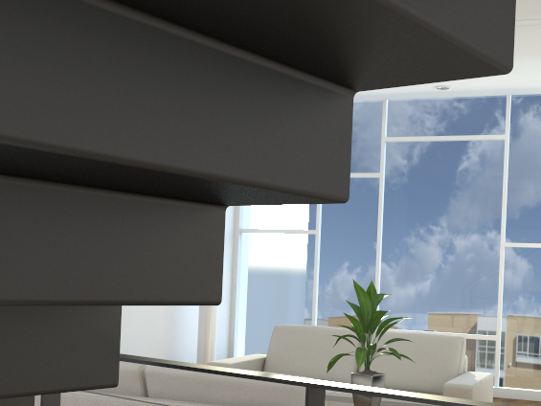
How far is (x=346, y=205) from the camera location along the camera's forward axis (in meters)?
7.29

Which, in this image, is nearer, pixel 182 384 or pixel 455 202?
pixel 182 384

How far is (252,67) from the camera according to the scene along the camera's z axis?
3.61 feet

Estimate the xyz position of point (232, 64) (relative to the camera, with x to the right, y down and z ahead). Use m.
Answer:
(-0.05, -0.17, 1.07)

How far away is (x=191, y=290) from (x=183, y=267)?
4 centimetres

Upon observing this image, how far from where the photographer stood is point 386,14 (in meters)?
0.92

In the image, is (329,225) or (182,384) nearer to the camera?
(182,384)

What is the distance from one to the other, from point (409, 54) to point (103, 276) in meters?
0.52

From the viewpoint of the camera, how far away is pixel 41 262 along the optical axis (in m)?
1.13

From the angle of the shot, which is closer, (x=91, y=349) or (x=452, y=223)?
(x=91, y=349)

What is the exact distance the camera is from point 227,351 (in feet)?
24.5

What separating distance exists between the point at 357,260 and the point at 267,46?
6.23 m

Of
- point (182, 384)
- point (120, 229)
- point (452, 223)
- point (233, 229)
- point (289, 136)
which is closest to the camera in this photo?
point (289, 136)

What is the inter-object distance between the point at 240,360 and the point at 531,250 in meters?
2.74

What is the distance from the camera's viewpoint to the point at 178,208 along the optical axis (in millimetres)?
1335

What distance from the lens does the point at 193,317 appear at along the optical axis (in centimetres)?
687

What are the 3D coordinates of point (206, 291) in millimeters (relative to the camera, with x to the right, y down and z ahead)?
(-105, 145, 1381)

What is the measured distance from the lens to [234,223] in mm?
7600

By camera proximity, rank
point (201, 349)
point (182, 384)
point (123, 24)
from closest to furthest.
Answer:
point (123, 24) → point (182, 384) → point (201, 349)

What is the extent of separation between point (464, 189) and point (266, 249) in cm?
179

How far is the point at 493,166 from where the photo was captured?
687cm

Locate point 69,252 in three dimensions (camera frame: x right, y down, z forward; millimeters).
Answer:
(-276, 68, 1164)

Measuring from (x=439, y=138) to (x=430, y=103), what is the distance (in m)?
0.31
